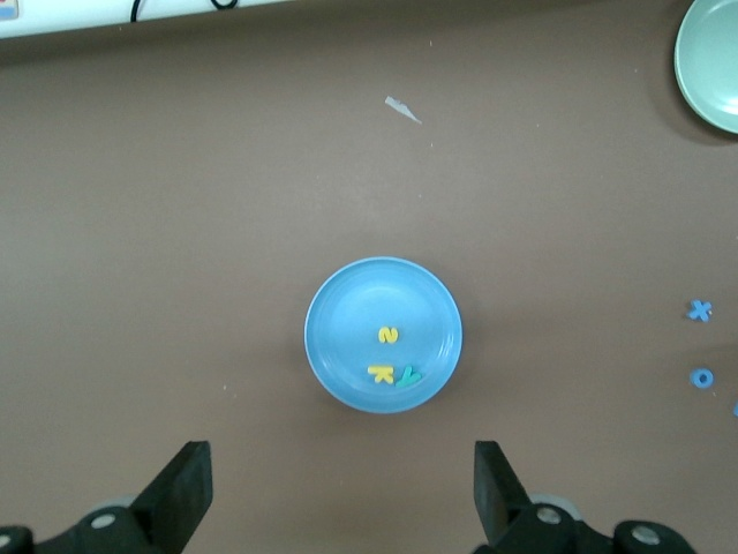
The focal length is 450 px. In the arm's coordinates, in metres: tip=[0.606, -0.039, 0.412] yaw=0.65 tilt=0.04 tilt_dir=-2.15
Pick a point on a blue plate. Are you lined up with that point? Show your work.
Blue plate: pixel (340, 324)
Spot straight below the gripper: (376, 298)
Gap right in the image ≈ -0.047 m
Gap up in the image ≈ -0.033 m
Image right, in the arm's axes = (cos(yaw), sin(yaw)) = (cos(0.65), sin(0.65)) = (0.796, 0.605)
Image up, in the arm's axes = (-sin(yaw), cos(yaw)) = (-0.605, 0.796)
Move = gap right × image right + gap up × image up = -0.047 × (0.796, 0.605) + (-0.033) × (-0.605, 0.796) = (-0.017, -0.055) m
Target = tip + move = (0.606, -0.039) + (-0.017, -0.055) = (0.589, -0.094) m
Distance to move = √((-0.017)² + (-0.055)²) = 0.058 m
Lined up (within 0.02 m)? 0.058 ≥ 0.02, so no
